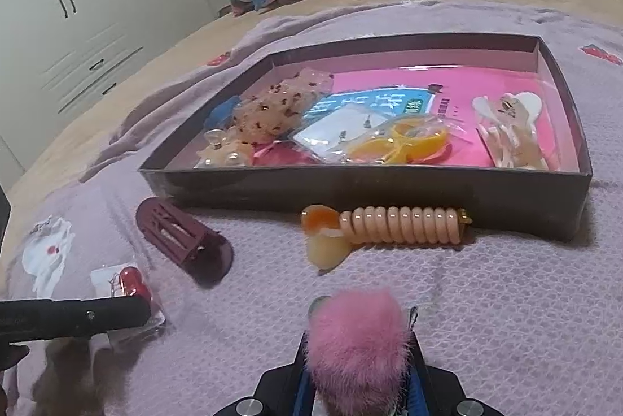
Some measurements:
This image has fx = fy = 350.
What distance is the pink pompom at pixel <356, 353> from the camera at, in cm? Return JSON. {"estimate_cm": 9.4}
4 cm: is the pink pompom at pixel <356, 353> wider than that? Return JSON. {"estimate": false}
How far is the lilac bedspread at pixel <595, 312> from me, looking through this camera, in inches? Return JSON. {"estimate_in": 4.7}
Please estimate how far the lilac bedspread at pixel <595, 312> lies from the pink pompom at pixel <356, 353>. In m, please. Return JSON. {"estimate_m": 0.104}
